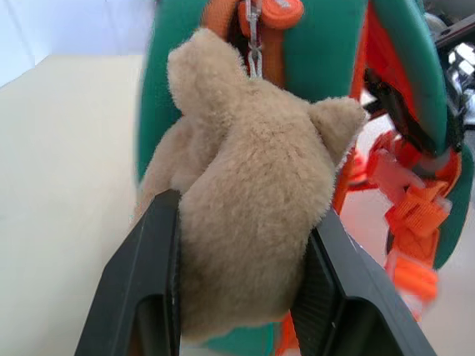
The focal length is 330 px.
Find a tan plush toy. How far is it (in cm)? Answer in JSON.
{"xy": [252, 156], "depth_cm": 7.0}
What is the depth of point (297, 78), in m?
0.10
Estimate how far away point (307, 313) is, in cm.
6.7
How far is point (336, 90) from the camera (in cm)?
10.0
